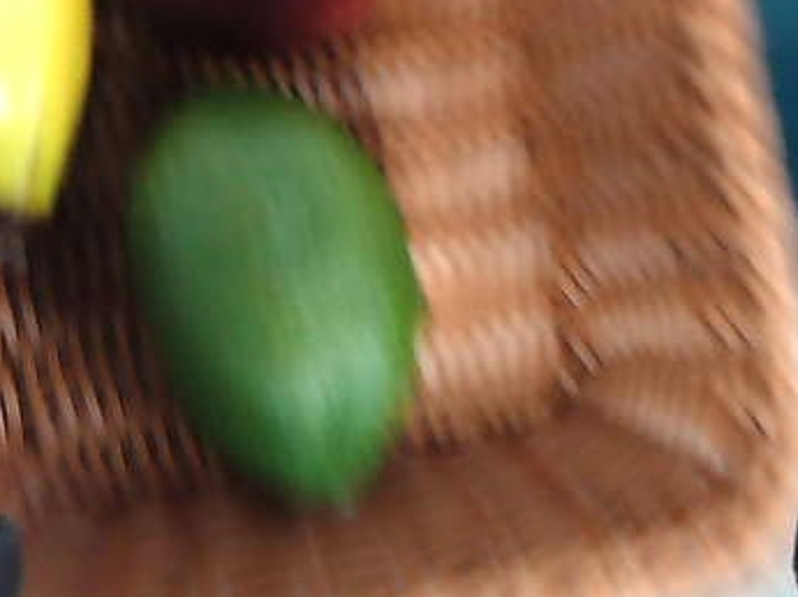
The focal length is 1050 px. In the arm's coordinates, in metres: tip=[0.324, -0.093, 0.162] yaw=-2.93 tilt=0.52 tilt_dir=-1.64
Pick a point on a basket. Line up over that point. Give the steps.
Basket: pixel (551, 84)
Where the gripper would land: (348, 497)
Offset right in the picture: about 0.050 m
Offset up in the picture: about 0.095 m
Picture right, in the arm's axes = (cos(yaw), sin(yaw)) = (cos(-2.93), sin(-2.93)) = (-0.978, -0.210)
Picture up, in the arm's axes = (-sin(yaw), cos(yaw)) = (0.210, -0.978)
Move = offset right * picture right + offset up * picture up = 0.050 * (-0.978, -0.210) + 0.095 * (0.210, -0.978) = (-0.029, -0.103) m
New position = tip + move = (0.324, -0.093) + (-0.029, -0.103) = (0.295, -0.196) m
Distance to move = sqrt((-0.029)^2 + (-0.103)^2) = 0.107 m
Lined up already (within 0.02 m)? 0.107 >= 0.02, so no
